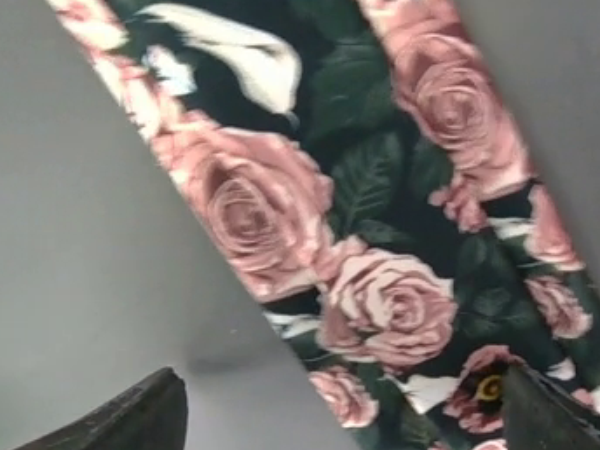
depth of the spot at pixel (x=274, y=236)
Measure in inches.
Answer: It's 5.1 in away.
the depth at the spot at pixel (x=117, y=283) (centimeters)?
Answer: Roughly 14.6 cm.
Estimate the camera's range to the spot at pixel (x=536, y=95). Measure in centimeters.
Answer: Maybe 11.4 cm.
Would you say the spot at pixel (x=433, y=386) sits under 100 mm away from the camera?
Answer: nope
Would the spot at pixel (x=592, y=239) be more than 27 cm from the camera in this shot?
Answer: nope
